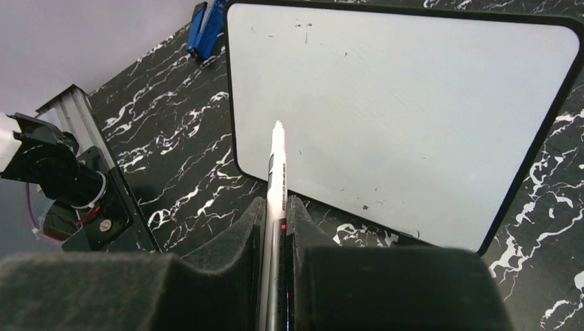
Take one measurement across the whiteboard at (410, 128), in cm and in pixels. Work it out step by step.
Physical size ≈ 29.2 cm
Opposite edges: (232, 117), (535, 136)
Apparent size = √((535 − 232)² + (136 − 117)²) = 304 px
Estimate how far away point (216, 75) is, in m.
0.545
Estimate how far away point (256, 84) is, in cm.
32.4
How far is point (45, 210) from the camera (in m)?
0.498
